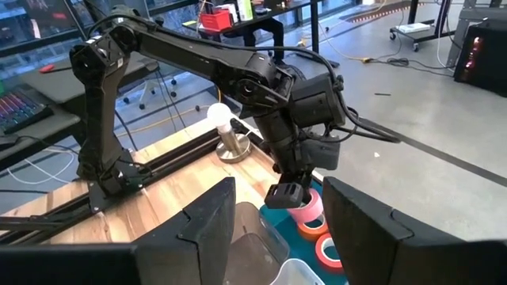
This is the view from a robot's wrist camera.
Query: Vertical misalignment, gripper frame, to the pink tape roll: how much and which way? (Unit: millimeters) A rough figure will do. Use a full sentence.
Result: In the wrist view, the vertical jog that puts the tool tip in line with the pink tape roll is 221mm down.
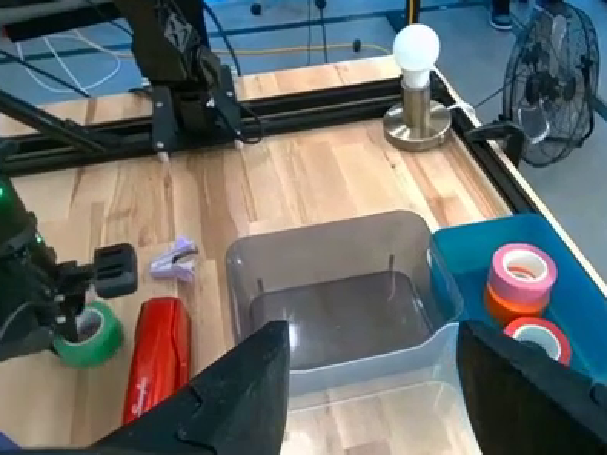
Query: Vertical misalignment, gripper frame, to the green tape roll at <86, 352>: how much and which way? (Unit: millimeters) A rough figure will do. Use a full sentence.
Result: In the wrist view, the vertical jog that puts the tool tip in line with the green tape roll at <86, 352> is 200mm down.
